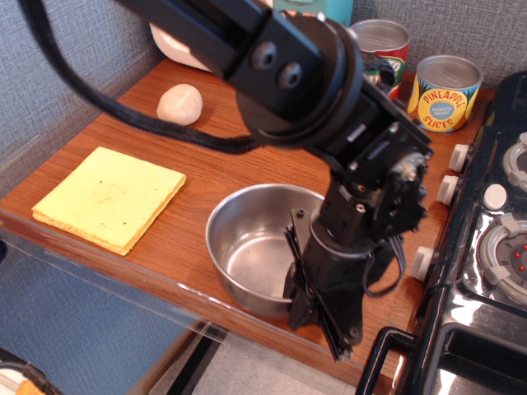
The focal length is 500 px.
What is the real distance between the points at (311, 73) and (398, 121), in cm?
5.4
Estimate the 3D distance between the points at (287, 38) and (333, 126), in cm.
3.5
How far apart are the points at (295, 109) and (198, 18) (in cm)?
4.7
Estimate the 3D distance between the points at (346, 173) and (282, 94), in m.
0.061
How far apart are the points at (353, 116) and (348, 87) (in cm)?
2.8
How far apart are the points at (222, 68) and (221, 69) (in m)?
0.000
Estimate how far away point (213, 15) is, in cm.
13.2
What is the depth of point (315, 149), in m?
0.197
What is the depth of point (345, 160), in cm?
20.8
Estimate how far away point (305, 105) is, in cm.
16.3
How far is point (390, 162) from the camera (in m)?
0.214
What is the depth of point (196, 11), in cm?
12.8
